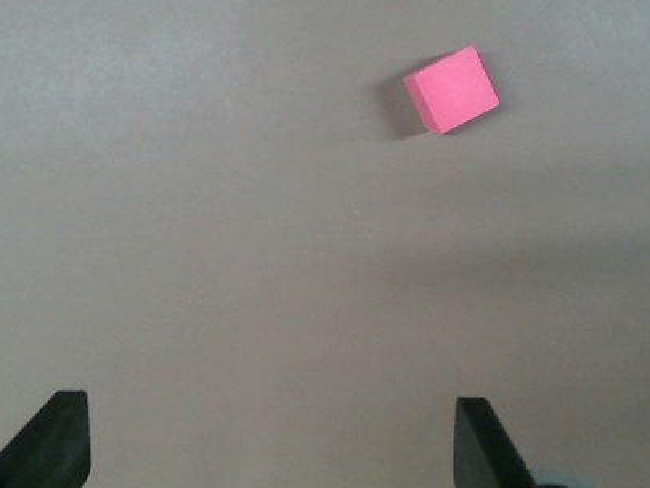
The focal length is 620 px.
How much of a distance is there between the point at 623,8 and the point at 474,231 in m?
0.260

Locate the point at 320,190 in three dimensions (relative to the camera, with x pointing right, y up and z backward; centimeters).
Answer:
(-0.5, 5.5, -62.2)

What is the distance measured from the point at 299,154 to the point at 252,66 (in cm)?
9.7

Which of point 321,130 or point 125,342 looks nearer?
point 321,130

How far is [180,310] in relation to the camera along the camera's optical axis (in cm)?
64.6

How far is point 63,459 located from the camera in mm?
139

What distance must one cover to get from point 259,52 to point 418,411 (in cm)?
40.7

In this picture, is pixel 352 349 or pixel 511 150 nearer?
pixel 511 150

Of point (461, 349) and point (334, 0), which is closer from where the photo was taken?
point (334, 0)

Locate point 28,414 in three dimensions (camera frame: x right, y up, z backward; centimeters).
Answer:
(-31.6, -18.1, -66.6)

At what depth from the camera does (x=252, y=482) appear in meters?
0.690

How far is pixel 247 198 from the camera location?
622 mm

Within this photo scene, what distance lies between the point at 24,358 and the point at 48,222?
149 mm

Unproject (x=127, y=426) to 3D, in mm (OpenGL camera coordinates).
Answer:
(-211, -193, -672)

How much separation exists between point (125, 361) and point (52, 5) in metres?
0.366

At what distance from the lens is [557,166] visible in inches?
24.54

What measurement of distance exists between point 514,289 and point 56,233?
0.471m

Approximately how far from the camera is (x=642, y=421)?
0.686 metres

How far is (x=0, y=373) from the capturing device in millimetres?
656

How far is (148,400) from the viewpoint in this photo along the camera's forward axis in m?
0.666

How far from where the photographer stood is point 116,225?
0.624m
